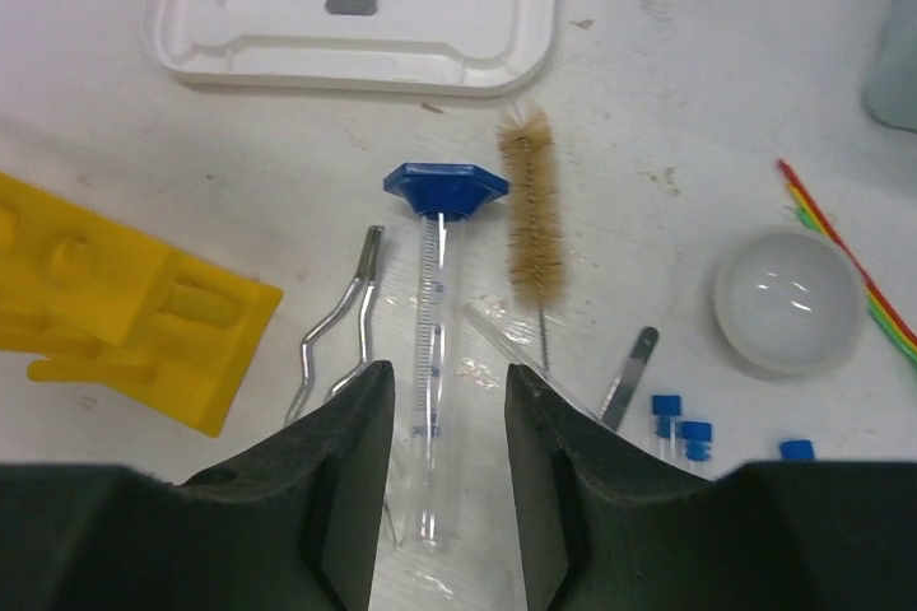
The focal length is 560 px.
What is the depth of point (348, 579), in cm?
8.7
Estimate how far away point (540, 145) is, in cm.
25.9
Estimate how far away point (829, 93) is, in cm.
27.6
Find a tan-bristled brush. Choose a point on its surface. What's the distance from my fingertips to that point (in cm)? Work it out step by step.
Where the fingertips would meet: pixel (448, 372), depth ≈ 14.9 cm
Tan-bristled brush: pixel (525, 136), depth ≈ 26.3 cm
Ahead = object depth − fingertip depth = 26.3 − 14.9 = 11.4 cm
Right of the fingertips ≈ 3.4 cm
Down from the fingertips ≈ -9.8 cm
Straight-line distance = √(ahead² + right² + down²) = √(11.4² + 3.4² + (-9.8)²) = 15.4 cm
